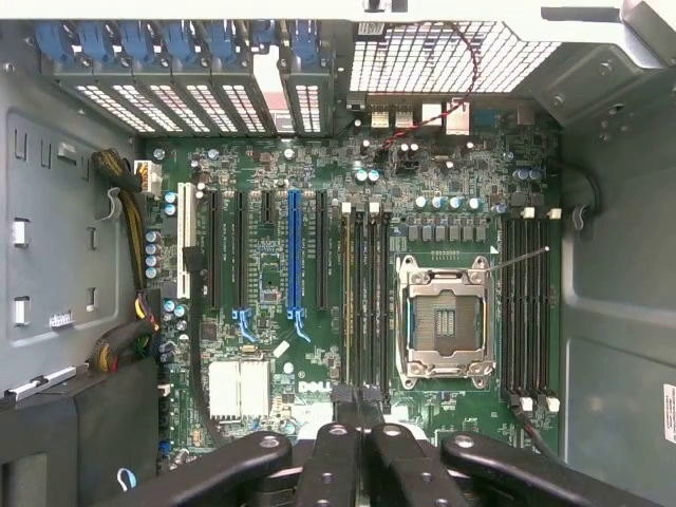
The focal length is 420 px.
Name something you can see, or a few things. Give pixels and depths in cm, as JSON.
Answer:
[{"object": "green motherboard", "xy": [443, 157], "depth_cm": 32.0}]

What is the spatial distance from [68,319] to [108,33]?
156mm

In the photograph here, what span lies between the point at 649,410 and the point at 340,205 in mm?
235

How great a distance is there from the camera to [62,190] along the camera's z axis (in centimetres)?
23.2

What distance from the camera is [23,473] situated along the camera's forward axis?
190 millimetres

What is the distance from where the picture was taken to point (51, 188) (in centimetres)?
22.3

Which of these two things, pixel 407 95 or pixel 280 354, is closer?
pixel 407 95

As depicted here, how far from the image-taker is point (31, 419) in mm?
189

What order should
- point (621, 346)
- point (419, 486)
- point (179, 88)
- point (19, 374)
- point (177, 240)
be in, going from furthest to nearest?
point (177, 240) → point (621, 346) → point (179, 88) → point (19, 374) → point (419, 486)

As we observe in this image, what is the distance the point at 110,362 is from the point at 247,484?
19.9 cm

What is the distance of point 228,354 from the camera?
0.321 m

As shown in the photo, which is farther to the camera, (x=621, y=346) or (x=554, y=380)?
(x=554, y=380)

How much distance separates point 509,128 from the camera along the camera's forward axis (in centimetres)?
31.6

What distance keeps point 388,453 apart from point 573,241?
0.283 metres

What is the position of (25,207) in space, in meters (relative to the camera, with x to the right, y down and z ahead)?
(-0.154, -0.025, 0.203)

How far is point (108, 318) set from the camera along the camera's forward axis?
280 mm

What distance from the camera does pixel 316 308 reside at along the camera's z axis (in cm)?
32.1

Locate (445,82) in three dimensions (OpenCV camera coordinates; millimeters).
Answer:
(71, -116, 272)
